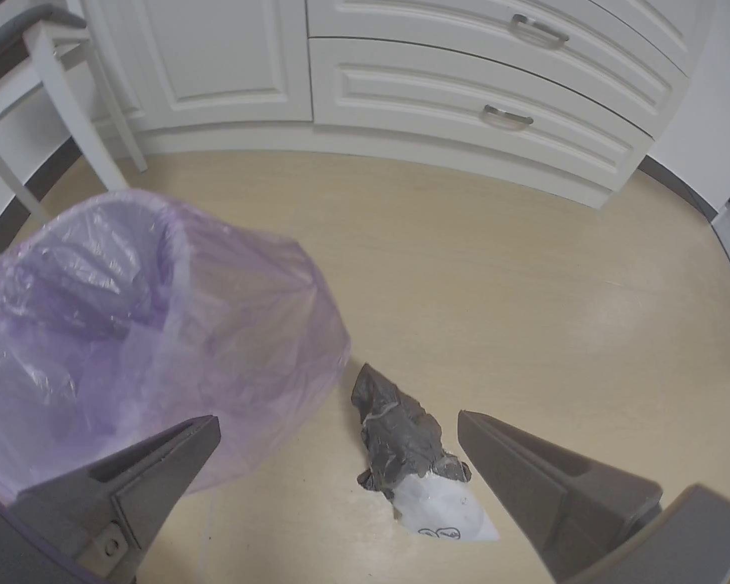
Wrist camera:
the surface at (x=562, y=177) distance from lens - 53 cm
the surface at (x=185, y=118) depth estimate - 46 cm
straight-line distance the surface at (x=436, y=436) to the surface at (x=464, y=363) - 15 cm
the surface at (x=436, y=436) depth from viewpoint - 22 cm
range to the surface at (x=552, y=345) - 38 cm
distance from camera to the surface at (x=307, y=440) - 29 cm
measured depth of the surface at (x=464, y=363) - 35 cm
